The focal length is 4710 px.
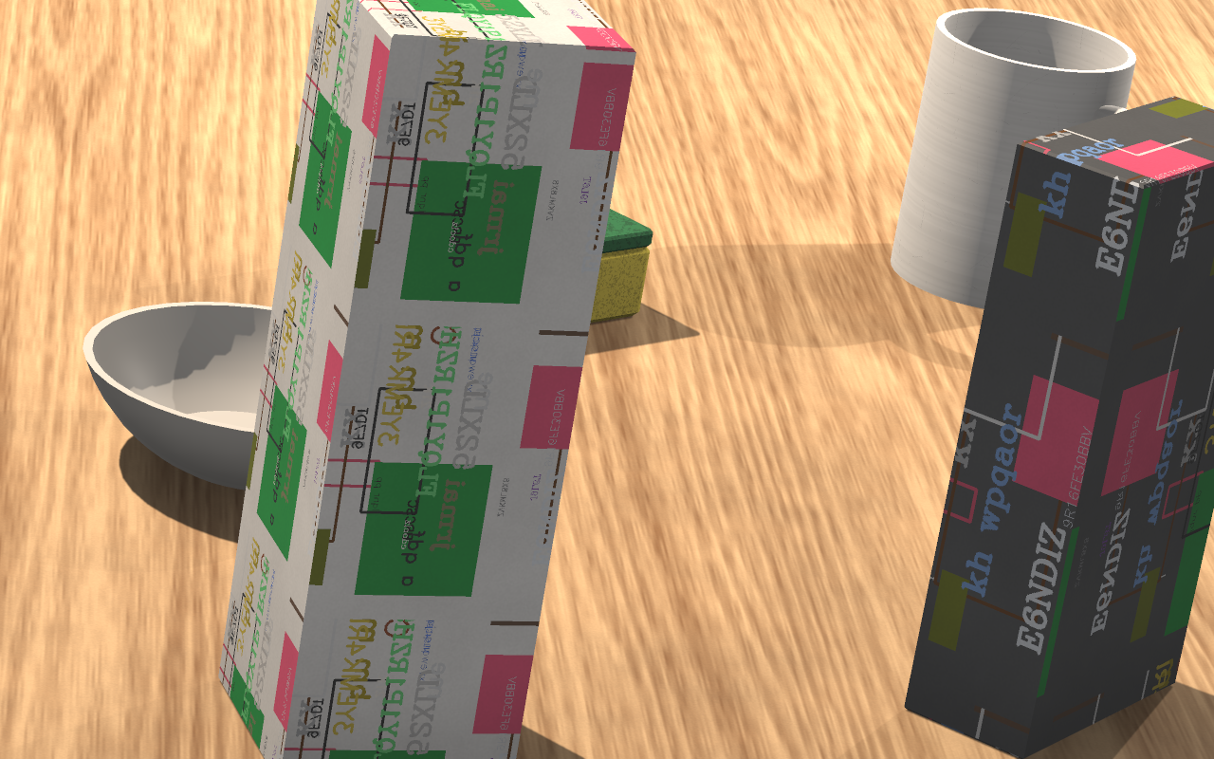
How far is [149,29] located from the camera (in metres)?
1.891

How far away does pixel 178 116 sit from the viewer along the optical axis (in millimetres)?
1792

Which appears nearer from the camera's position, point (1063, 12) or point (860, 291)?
point (860, 291)

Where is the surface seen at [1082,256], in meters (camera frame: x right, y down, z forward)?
(0.132, -0.034, 1.312)

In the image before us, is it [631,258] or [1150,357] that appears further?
[631,258]

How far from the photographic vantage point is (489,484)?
49.12 inches

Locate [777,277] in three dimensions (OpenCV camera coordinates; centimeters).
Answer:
(6.2, -3.7, 172.8)

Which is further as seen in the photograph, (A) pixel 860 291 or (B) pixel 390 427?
(A) pixel 860 291

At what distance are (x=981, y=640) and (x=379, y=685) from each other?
0.194 metres

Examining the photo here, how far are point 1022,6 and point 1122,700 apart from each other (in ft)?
2.598

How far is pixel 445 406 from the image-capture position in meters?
1.235

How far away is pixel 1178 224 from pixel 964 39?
0.448 metres

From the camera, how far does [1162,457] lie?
53.74 inches

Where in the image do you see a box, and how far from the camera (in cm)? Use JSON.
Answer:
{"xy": [1080, 438], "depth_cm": 132.4}

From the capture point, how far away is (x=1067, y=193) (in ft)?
4.301

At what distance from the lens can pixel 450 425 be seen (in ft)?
4.059

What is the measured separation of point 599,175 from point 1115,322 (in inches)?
6.74

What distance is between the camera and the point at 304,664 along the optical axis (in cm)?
125.1
